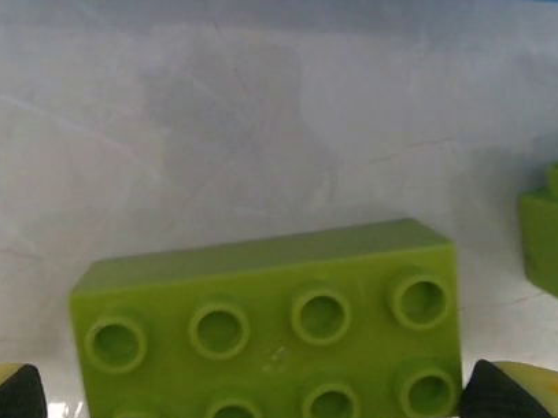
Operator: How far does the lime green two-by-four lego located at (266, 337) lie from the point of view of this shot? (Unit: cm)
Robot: 8.9 cm
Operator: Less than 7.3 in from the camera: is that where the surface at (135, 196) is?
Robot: yes
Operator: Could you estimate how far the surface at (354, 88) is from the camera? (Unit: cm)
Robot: 10.1 cm
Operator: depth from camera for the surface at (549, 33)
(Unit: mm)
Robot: 103 mm
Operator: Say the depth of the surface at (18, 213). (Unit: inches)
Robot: 3.9 in
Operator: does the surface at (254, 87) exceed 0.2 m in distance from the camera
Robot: no
